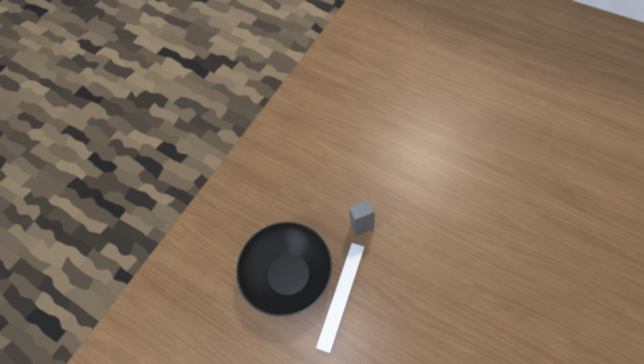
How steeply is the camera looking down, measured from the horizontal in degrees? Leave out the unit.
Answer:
63
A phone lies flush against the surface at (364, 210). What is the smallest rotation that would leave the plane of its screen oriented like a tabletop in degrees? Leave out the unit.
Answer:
1
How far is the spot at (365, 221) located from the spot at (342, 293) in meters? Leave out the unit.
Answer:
0.11
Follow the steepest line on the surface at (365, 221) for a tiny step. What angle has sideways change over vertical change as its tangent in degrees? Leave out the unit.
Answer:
0
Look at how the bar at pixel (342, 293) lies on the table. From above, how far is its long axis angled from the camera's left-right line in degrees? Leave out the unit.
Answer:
70
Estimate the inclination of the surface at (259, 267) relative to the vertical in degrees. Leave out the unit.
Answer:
50
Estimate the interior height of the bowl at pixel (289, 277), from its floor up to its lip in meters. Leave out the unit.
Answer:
0.04
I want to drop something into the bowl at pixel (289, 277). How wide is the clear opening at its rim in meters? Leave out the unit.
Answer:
0.14
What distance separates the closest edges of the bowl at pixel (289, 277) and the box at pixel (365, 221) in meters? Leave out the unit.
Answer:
0.05
